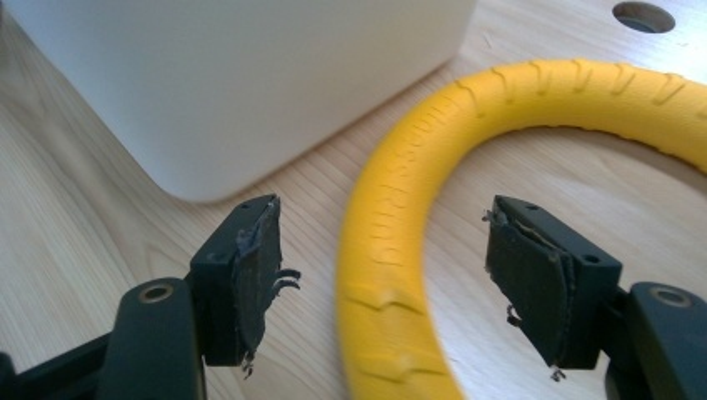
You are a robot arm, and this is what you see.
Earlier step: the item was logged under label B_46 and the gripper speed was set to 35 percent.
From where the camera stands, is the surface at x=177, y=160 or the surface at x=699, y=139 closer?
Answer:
In the comparison between the surface at x=177, y=160 and the surface at x=699, y=139, the closer to the camera is the surface at x=177, y=160.
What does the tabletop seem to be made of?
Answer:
Wood or wood-look laminate
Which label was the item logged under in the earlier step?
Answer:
The item was logged under label B_46.
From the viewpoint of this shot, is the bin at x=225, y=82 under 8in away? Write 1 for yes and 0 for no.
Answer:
1
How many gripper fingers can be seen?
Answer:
Two gripper fingers can be seen.
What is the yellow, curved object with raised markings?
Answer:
A yellow ring
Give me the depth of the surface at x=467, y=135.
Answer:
The photo places the surface at x=467, y=135 at a depth of 7.8in.
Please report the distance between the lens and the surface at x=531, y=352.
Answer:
In this image, the depth of the surface at x=531, y=352 is roughly 6.6in.
